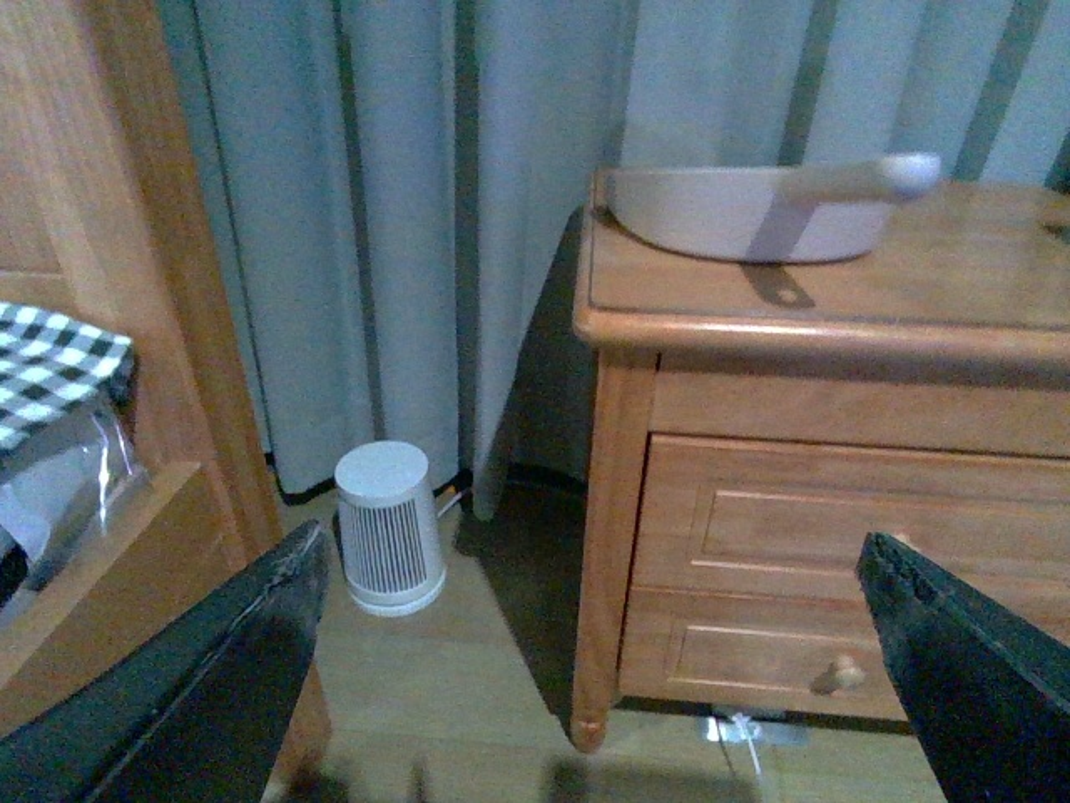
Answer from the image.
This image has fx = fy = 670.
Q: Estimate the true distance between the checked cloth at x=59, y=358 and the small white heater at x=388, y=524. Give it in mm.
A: 440 mm
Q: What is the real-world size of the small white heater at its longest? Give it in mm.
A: 214 mm
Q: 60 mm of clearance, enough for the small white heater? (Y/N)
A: N
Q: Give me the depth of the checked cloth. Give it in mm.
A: 377 mm
